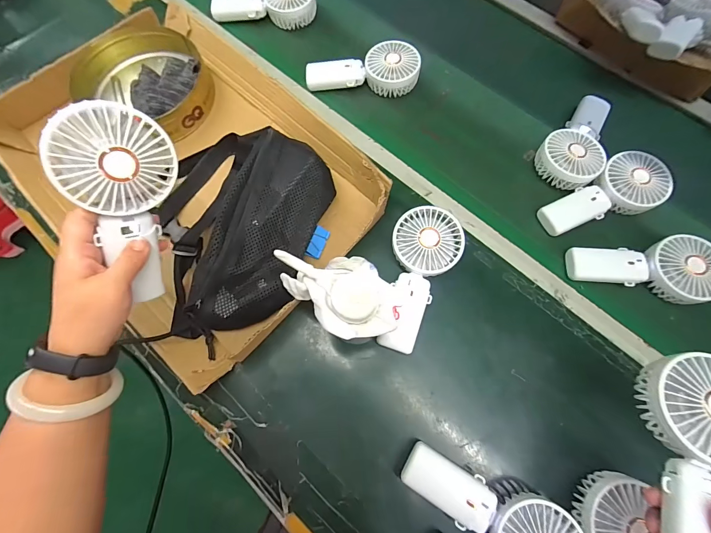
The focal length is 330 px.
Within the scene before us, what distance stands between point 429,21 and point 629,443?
0.79 meters

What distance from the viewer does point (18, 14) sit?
0.61m

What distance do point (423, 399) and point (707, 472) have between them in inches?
9.46

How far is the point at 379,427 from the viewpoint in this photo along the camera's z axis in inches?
15.68

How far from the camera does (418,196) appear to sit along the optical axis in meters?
0.48

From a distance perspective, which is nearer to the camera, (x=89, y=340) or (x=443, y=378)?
(x=89, y=340)

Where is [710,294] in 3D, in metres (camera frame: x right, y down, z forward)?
(0.432, 0.034, 0.404)

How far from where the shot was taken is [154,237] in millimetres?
321

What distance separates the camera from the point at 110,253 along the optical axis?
302mm

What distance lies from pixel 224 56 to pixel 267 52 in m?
0.10

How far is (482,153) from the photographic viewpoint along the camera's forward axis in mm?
529

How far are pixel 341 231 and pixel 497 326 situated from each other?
238 mm

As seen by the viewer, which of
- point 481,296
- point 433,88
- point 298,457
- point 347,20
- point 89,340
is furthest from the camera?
point 347,20

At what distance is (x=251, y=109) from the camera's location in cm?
53.0

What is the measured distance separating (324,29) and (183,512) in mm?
1158

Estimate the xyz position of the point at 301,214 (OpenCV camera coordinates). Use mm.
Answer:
(-68, -67, 425)

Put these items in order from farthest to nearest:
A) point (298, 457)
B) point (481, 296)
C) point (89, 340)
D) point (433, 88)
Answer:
point (433, 88), point (481, 296), point (298, 457), point (89, 340)

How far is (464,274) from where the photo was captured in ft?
1.44

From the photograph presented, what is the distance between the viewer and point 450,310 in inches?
16.85

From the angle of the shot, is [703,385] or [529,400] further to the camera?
[529,400]

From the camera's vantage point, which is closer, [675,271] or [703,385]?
[703,385]

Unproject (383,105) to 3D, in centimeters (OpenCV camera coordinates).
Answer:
(4.6, -26.6, 54.3)

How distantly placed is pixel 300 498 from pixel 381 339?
0.632ft
